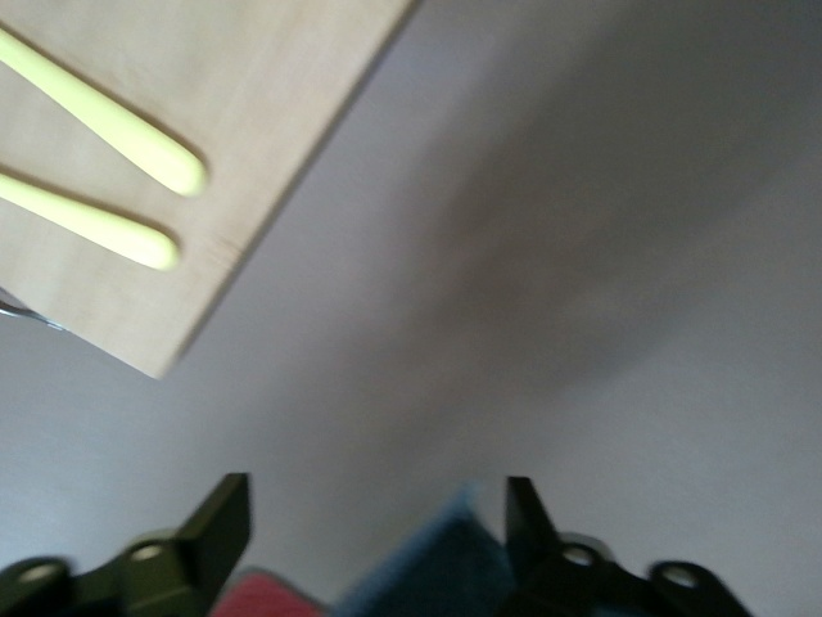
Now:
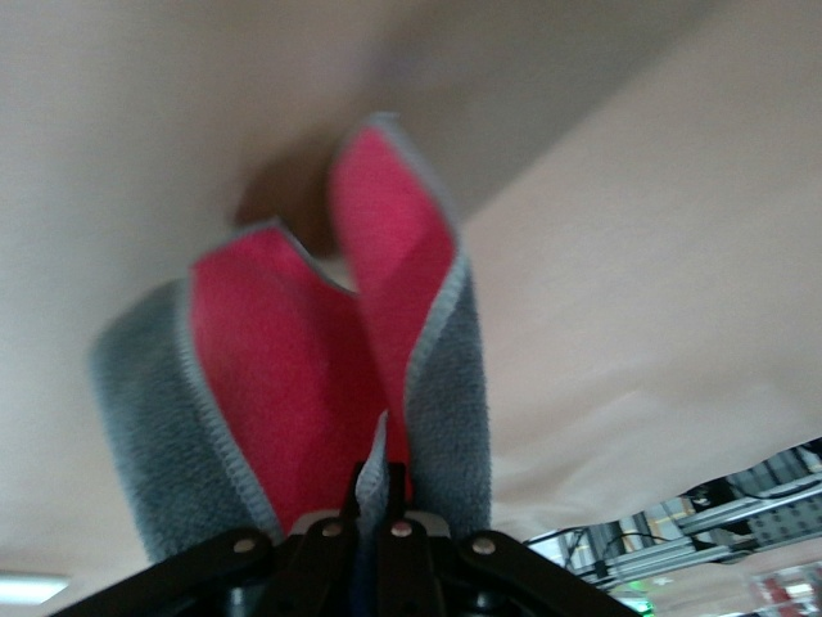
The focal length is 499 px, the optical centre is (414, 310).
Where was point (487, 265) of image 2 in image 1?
[581, 507]
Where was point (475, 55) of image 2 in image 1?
[570, 363]
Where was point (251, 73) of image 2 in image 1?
[405, 371]
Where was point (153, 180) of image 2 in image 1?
[322, 432]
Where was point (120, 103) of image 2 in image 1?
[313, 386]
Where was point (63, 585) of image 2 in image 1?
out of view
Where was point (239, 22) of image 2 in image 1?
[403, 343]
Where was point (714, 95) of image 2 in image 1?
[774, 390]
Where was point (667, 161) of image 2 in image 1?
[740, 435]
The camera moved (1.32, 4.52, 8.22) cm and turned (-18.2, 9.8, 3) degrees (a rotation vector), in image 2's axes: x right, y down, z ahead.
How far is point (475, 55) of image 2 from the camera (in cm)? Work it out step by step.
Same point in image 1: (570, 363)
Lens distortion: small
With the camera's turn undone = (570, 363) rotated by (18.2, -9.8, -3) degrees = (480, 197)
Parallax in y = 197 - 55 = 142 px
Pixels from centre = 197 - 310 = -113 px
Depth = (focal length * move down - pixels from centre * move ahead) / parallax = (499 * 4.52 - (-113) * 8.22) / 142 = (2255.48 - (-928.86)) / 142 = 3184.34 / 142 = 22.4 cm
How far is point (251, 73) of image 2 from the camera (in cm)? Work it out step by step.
Same point in image 1: (405, 371)
Lens distortion: small
With the camera's turn undone = (405, 371) rotated by (18.2, -9.8, -3) degrees = (316, 213)
Parallax in y = 213 - 73 = 140 px
Pixels from centre = 213 - 310 = -97 px
Depth = (focal length * move down - pixels from centre * move ahead) / parallax = (499 * 4.52 - (-97) * 8.22) / 140 = (2255.48 - (-797.34)) / 140 = 3052.82 / 140 = 21.8 cm
